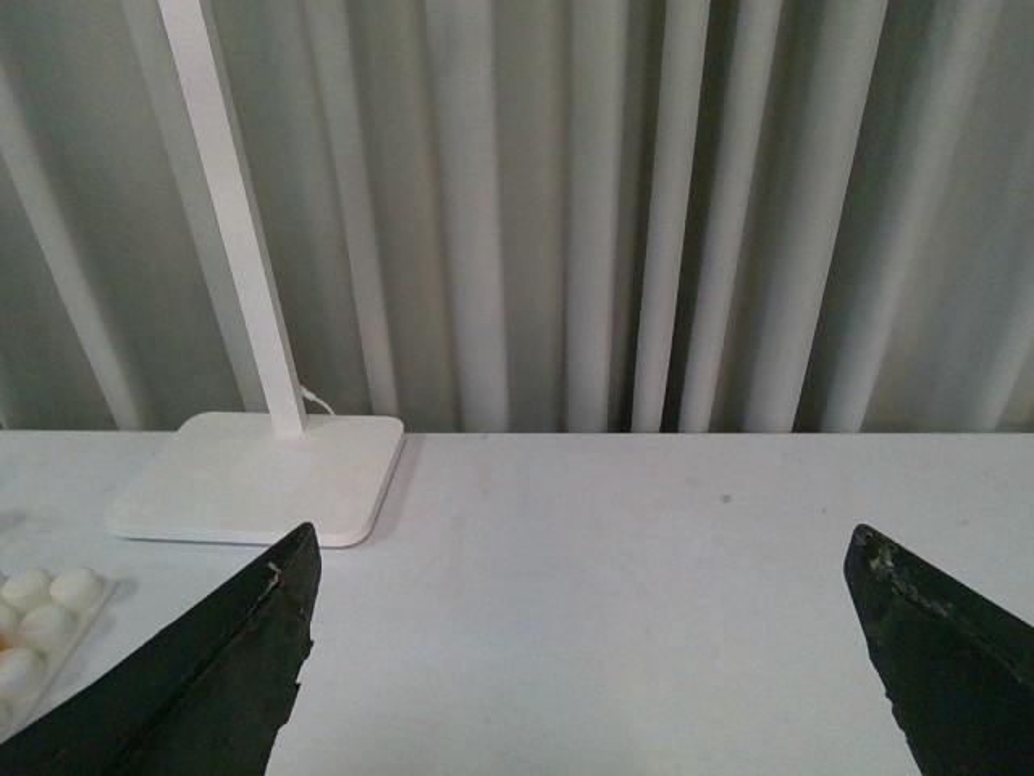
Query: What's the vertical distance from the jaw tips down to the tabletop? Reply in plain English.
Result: I'd estimate 0.256 meters.
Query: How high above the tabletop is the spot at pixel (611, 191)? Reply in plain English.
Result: Its height is 0.215 meters.
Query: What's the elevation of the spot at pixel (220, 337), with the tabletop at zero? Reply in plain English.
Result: It's 0.071 meters up.
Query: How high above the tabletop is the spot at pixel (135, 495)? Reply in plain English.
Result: Its height is 0.017 meters.
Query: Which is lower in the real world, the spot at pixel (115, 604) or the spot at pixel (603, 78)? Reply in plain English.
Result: It's the spot at pixel (115, 604).
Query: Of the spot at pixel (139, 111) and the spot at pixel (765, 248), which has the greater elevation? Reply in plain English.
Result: The spot at pixel (139, 111) is higher.
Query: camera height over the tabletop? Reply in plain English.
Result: The camera is at 0.325 meters.
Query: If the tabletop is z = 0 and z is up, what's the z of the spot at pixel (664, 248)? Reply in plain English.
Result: It's 0.172 meters up.
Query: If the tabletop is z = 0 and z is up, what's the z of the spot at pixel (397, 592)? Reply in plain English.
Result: Its height is 0.000 meters.
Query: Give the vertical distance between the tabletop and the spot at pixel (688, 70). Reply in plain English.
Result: Its height is 0.301 meters.
